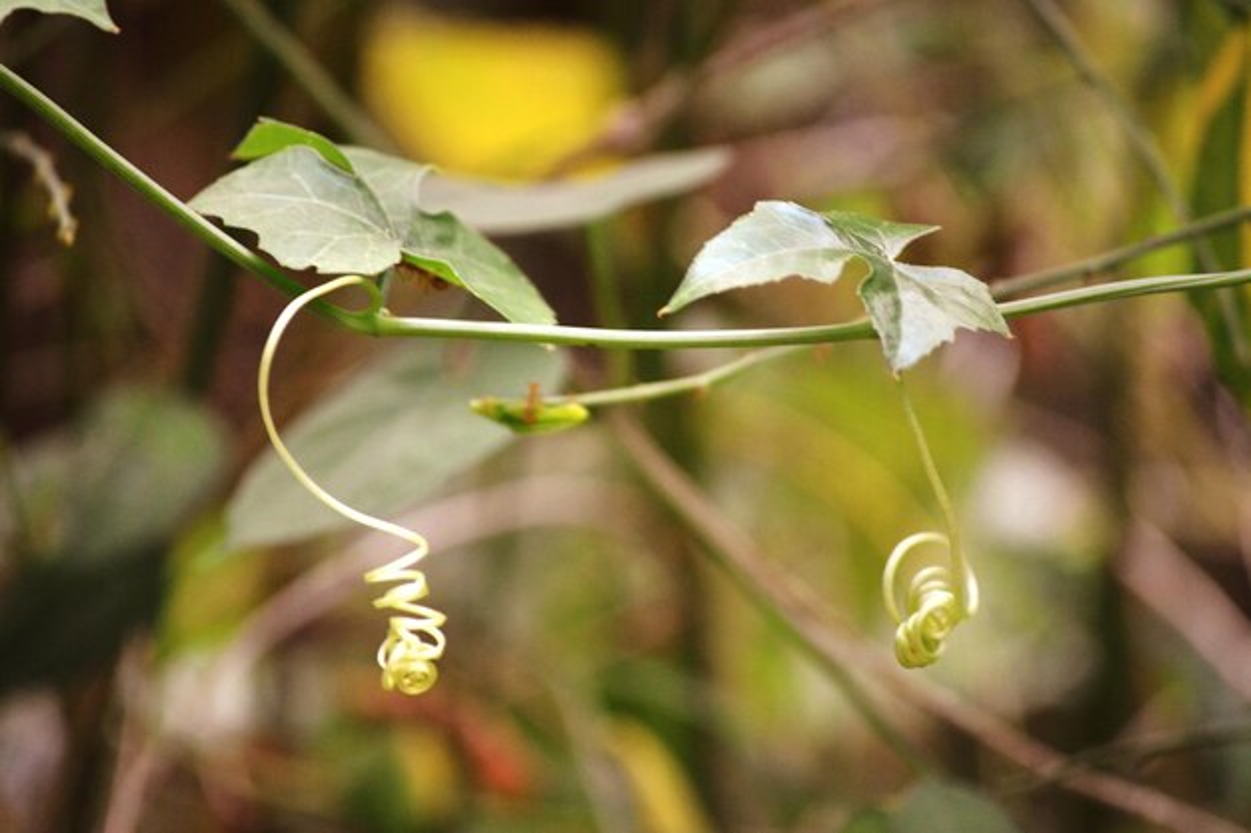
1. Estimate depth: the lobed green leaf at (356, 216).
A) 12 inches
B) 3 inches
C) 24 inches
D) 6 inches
A) 12 inches
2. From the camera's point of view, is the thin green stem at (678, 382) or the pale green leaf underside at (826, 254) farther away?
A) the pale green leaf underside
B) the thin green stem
B) the thin green stem
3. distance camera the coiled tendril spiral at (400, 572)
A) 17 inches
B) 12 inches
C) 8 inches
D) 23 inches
B) 12 inches
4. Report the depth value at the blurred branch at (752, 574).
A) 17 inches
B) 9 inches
A) 17 inches
